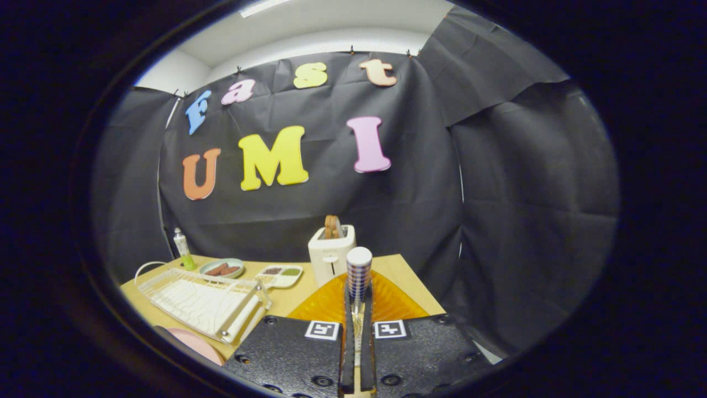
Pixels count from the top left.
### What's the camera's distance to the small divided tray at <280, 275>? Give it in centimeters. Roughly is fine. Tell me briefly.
About 52 centimetres from the camera.

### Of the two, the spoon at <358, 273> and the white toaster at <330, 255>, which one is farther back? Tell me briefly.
I think the white toaster.

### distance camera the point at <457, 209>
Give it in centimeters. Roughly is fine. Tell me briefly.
It's about 77 centimetres away.

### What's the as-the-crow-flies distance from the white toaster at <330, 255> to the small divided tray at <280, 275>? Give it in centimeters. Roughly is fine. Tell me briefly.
roughly 26 centimetres

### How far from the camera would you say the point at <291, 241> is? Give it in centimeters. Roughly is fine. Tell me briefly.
Maybe 74 centimetres.

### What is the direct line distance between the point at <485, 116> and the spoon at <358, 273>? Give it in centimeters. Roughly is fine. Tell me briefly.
Approximately 77 centimetres.

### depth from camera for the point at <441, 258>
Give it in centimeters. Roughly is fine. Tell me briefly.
I'd say 81 centimetres.

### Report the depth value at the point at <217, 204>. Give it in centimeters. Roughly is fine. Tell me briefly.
About 69 centimetres.

